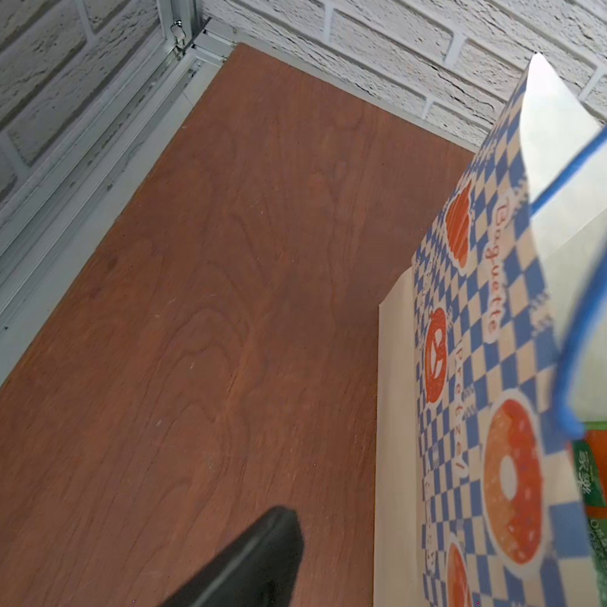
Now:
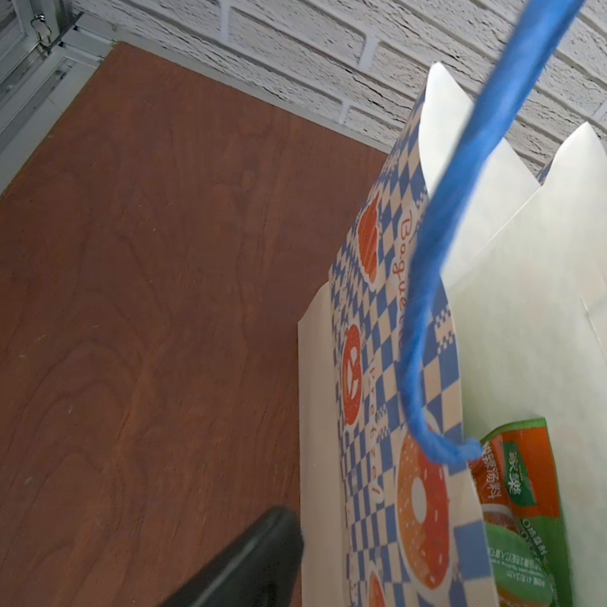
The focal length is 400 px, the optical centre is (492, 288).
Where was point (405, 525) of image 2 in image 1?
[492, 501]
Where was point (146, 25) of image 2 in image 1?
[261, 27]
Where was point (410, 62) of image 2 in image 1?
[494, 58]
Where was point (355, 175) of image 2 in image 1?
[435, 168]
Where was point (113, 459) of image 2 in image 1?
[223, 413]
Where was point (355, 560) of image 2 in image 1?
[433, 531]
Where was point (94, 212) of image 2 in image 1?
[215, 194]
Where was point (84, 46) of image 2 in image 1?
[211, 48]
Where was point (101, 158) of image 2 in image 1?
[222, 146]
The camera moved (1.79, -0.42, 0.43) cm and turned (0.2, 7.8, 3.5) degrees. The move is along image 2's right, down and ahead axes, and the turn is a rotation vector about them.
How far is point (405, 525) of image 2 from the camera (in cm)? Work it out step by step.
Match in image 1: (492, 501)
Lens distortion: small, but non-square pixels can throw off triangulation
Depth by eye ~ 14.4 cm
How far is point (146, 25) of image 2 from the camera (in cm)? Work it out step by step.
Match in image 1: (261, 27)
Lens distortion: small, but non-square pixels can throw off triangulation
Depth by eye ~ 43.4 cm
